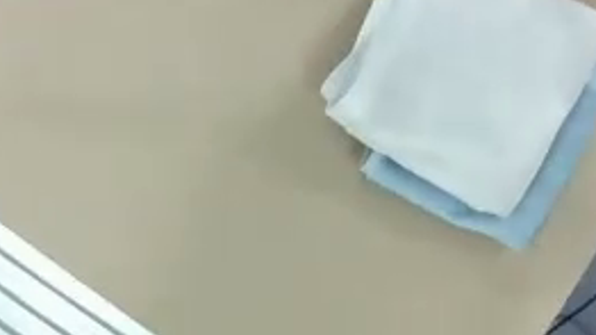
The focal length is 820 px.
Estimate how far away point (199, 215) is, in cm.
64.8
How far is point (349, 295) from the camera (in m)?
0.648
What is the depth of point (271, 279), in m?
0.647
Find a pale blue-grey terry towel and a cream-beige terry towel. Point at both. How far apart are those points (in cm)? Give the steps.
Pale blue-grey terry towel: at (549, 176), depth ≈ 62.6 cm
Cream-beige terry towel: at (474, 71), depth ≈ 64.2 cm
Difference in the image plane ≈ 10.1 cm
Depth difference = 64.2 - 62.6 = 1.6 cm
Total distance = sqrt(difference in the image plane^2 + depth difference^2) = sqrt(10.1^2 + 1.6^2) = 10.2 cm
